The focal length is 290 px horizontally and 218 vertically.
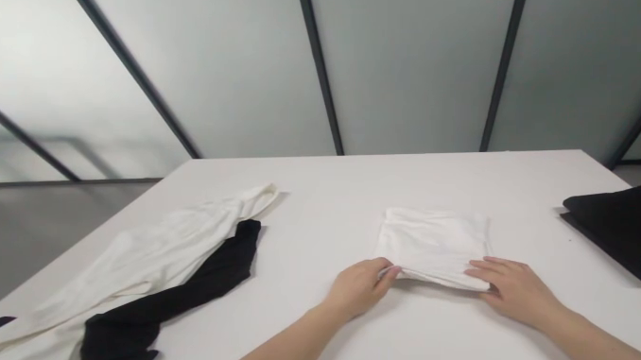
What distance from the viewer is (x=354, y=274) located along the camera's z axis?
38.0cm

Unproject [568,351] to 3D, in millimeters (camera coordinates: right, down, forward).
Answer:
(277, 254, 229)

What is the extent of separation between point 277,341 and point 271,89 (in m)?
1.883

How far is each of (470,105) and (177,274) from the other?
1903 mm

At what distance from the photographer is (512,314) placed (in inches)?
11.80

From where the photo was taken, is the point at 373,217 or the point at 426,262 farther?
the point at 373,217

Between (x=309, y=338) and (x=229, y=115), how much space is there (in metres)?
2.018

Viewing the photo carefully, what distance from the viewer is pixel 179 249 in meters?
0.581

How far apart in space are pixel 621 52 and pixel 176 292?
2.380 m

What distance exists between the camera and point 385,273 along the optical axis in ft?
1.289

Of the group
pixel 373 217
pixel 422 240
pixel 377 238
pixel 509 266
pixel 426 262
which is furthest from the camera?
pixel 373 217

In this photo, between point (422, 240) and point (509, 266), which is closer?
point (509, 266)

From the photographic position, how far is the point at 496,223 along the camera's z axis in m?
0.515

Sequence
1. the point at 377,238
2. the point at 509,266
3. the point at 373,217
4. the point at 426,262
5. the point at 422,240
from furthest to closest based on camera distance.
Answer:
the point at 373,217, the point at 377,238, the point at 422,240, the point at 426,262, the point at 509,266

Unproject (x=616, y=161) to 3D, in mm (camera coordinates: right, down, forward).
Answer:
(2360, -255, 1987)

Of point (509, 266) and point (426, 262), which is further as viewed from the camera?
point (426, 262)

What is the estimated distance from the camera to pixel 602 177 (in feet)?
2.080

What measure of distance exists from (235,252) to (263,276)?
97 millimetres

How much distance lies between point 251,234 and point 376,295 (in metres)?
0.333

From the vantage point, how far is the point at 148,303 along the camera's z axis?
478mm

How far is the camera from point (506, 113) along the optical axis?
181.4 cm

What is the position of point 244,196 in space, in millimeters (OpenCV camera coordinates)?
(-165, 59, 752)

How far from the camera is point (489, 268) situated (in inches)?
14.05
